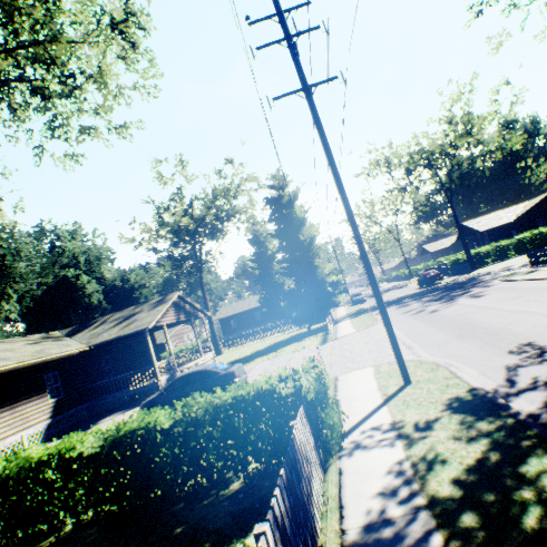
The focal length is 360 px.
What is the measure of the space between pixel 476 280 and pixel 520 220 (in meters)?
25.9

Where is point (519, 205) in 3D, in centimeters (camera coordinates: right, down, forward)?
(3772, -1043, 5174)

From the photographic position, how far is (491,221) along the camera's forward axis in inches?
1967

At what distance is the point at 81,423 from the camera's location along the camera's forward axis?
76.4ft

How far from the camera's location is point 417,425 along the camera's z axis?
22.4 ft

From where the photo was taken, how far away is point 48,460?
7461 millimetres

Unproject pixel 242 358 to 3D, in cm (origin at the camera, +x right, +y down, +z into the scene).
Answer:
(-252, 703, 3032)

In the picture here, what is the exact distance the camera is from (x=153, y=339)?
112 feet

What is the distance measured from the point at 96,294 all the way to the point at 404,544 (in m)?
56.6

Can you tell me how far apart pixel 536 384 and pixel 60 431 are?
23.8 meters

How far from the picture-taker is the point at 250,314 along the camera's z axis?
68453 mm

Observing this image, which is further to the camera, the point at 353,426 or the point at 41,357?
the point at 41,357

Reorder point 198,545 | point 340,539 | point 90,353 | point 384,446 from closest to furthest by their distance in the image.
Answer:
1. point 340,539
2. point 198,545
3. point 384,446
4. point 90,353

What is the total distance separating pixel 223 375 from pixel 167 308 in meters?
13.3

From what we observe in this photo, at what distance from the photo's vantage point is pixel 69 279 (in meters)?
52.8

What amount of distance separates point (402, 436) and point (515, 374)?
133 inches

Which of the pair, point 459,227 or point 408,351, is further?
point 459,227

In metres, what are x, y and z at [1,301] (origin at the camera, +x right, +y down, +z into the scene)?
(-23.24, 2.32, 32.45)

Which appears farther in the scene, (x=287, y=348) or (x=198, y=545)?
(x=287, y=348)

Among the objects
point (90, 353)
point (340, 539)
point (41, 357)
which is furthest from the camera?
point (90, 353)

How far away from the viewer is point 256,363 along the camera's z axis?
24.0 metres

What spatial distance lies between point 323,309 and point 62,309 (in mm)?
40704

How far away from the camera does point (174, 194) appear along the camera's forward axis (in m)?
36.2
